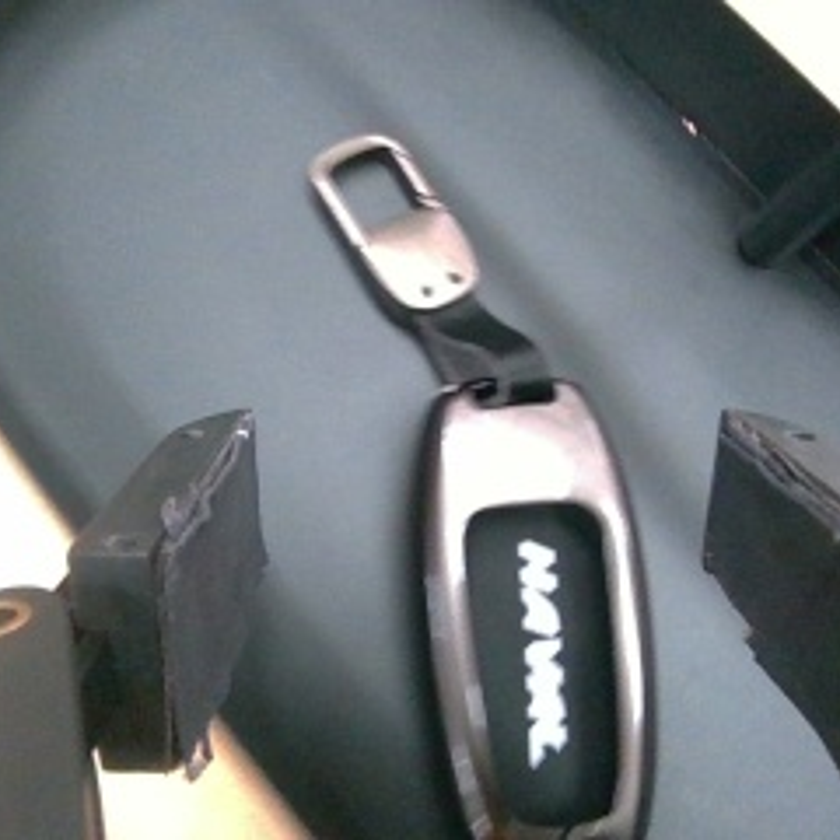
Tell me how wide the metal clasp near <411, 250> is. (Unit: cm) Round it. roughly 2 centimeters
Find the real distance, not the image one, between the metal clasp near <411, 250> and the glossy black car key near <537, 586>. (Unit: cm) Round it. roughly 7 centimeters
